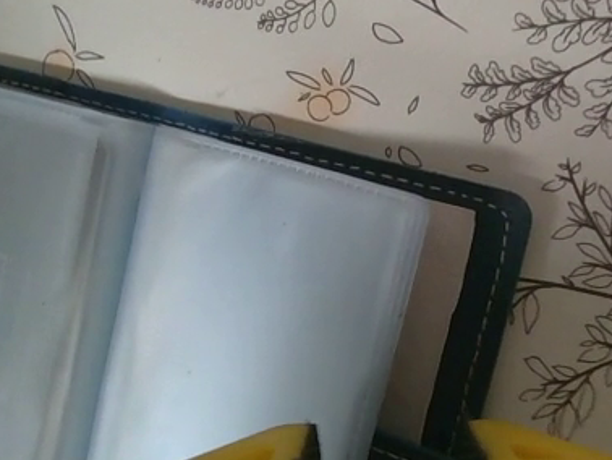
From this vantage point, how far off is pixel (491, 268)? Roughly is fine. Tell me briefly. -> About 11 centimeters.
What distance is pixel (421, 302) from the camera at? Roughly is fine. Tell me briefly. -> Around 11 centimeters.
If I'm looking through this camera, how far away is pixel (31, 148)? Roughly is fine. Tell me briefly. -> Pixel (31, 148) sits about 13 centimeters away.
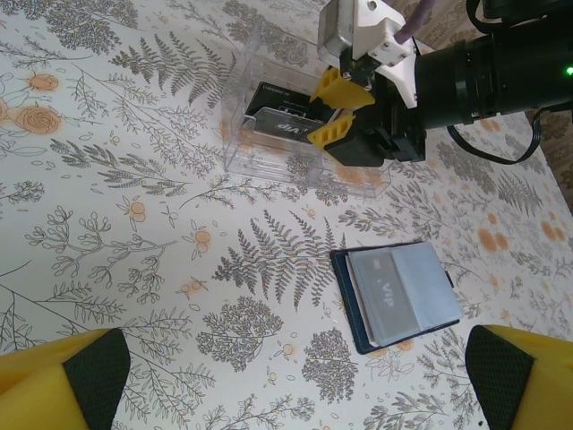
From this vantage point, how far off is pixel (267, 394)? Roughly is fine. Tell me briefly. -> About 27 centimeters.
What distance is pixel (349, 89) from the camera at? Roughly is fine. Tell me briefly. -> Around 30 centimeters.
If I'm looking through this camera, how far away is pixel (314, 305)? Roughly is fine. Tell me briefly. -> Pixel (314, 305) sits about 33 centimeters away.
